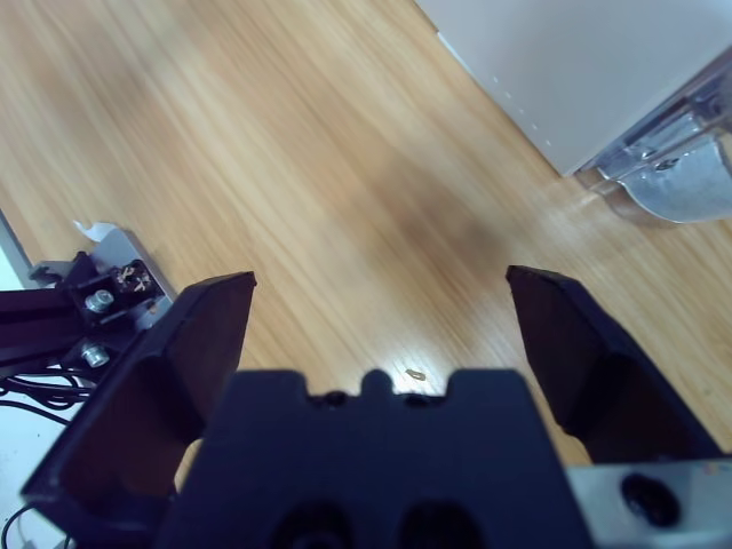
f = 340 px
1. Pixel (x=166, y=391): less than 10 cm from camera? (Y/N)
Y
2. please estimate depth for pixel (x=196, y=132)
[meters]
approximately 0.264 m
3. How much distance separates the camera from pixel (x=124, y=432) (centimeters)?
approximately 6.3 cm
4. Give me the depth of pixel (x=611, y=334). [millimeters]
approximately 75 mm
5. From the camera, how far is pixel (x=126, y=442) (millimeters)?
approximately 64 mm
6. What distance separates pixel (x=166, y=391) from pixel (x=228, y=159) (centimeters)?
approximately 23.2 cm
